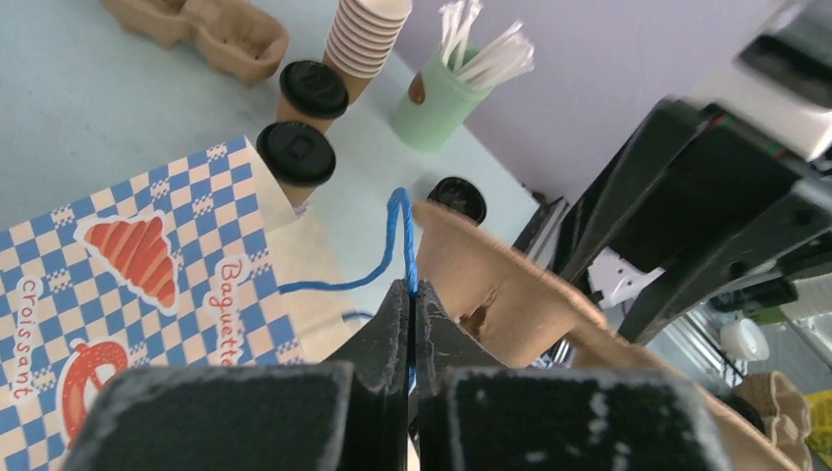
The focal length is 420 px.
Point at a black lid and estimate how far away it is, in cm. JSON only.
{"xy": [313, 85], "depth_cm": 52.6}
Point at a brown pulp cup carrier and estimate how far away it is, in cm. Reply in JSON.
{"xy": [237, 36], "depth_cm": 59.1}
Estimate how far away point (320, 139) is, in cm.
49.4
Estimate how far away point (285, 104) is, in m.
0.533
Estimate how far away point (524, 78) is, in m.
0.782
